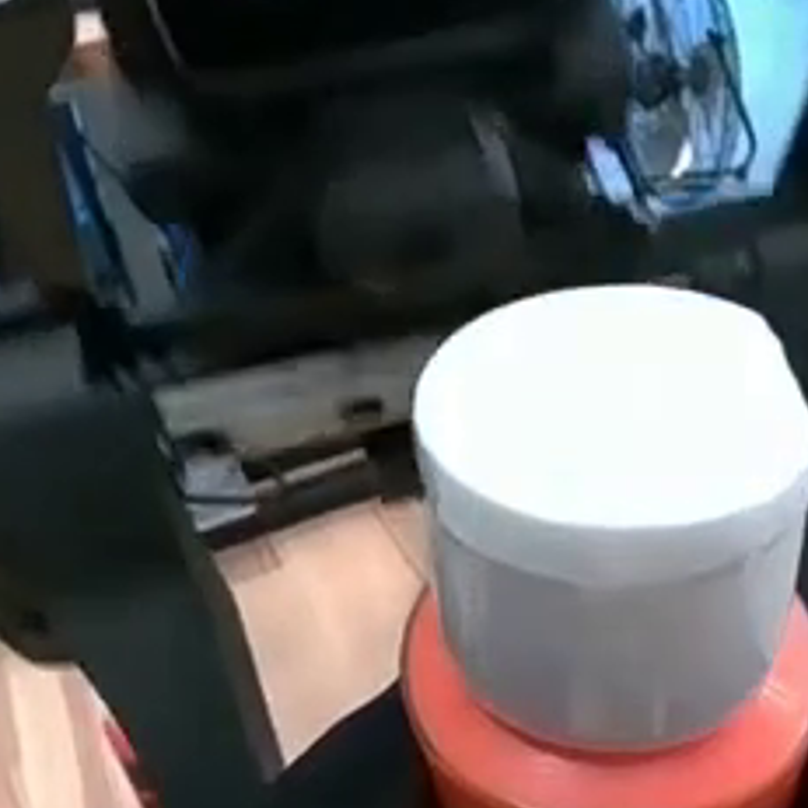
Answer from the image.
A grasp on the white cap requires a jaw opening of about 1.0 inches.
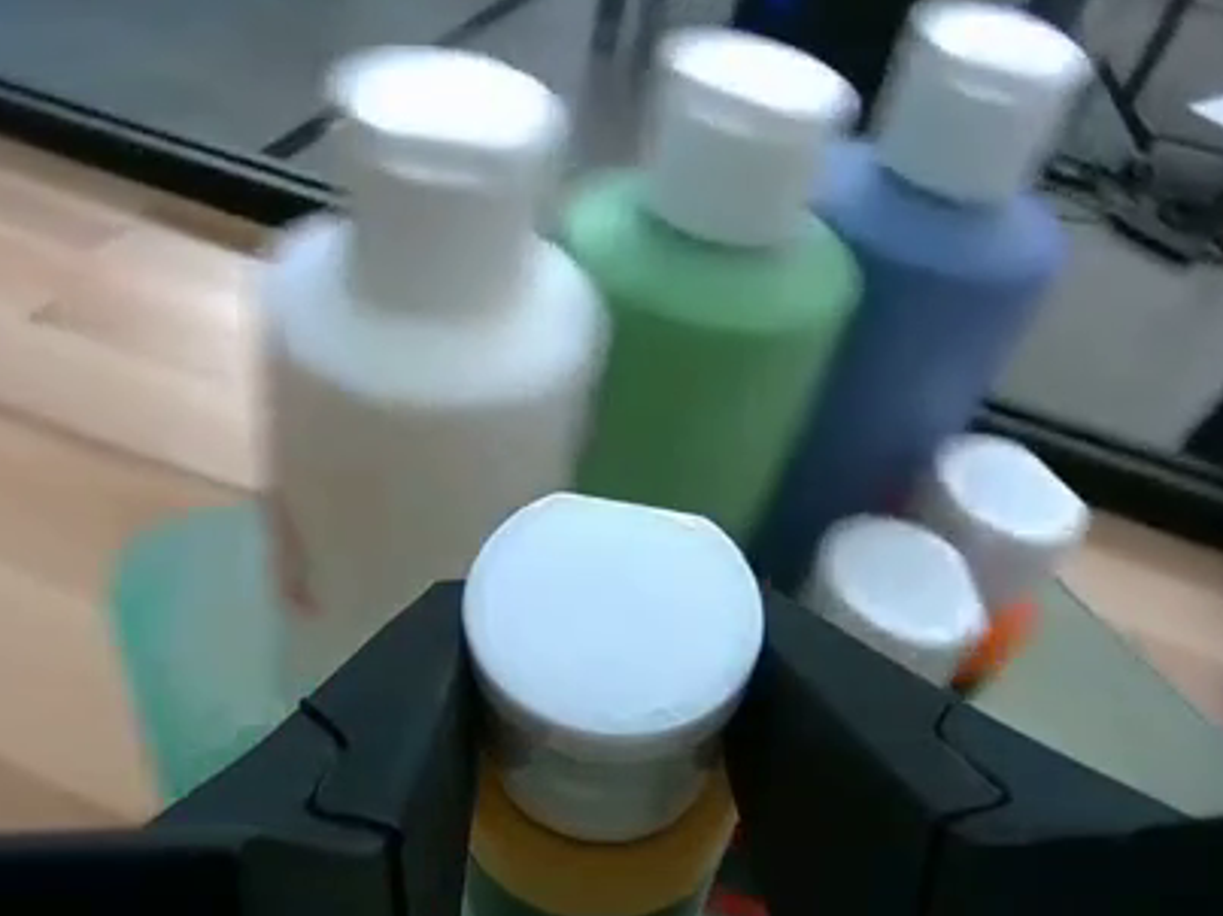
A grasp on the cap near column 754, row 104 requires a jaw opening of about 1.0 inches.
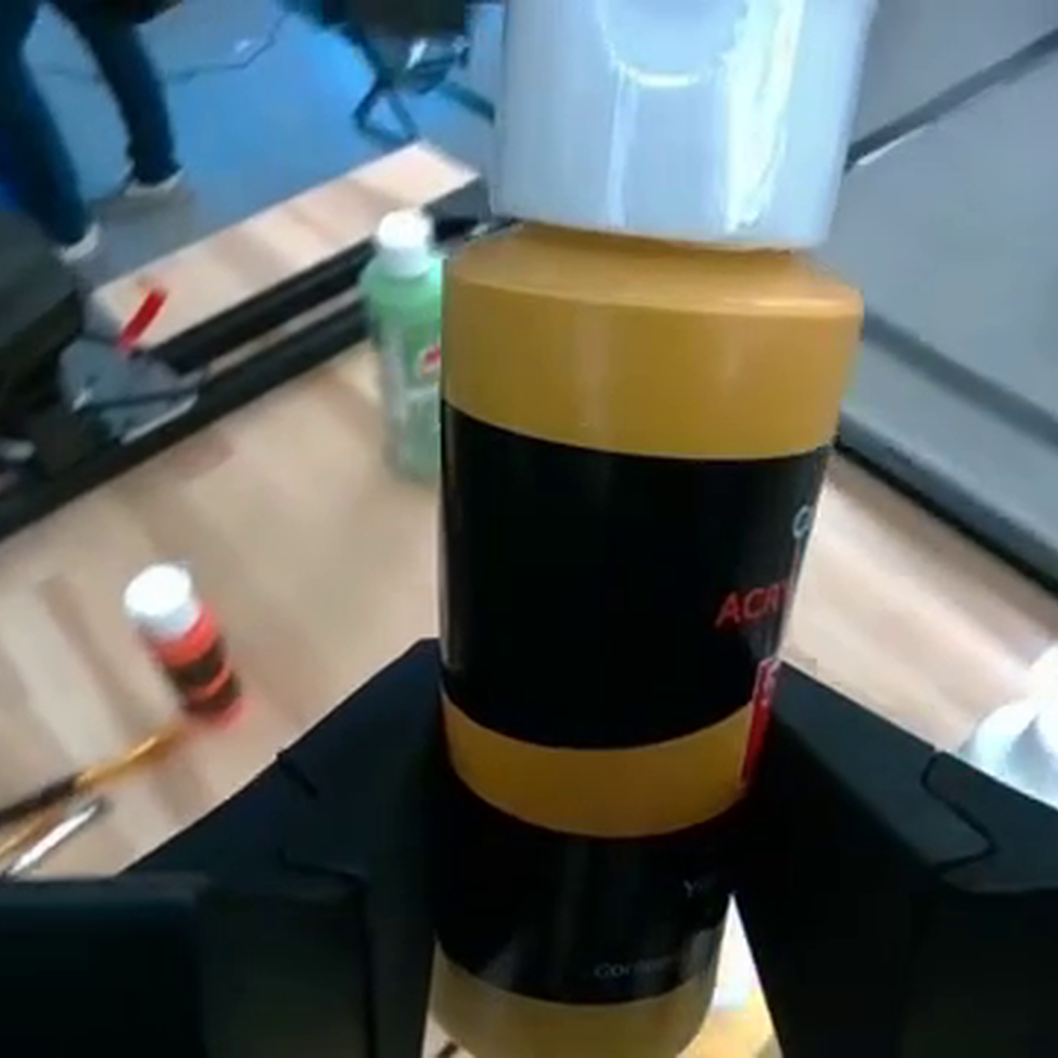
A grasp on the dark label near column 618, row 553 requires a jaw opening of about 1.1 inches.
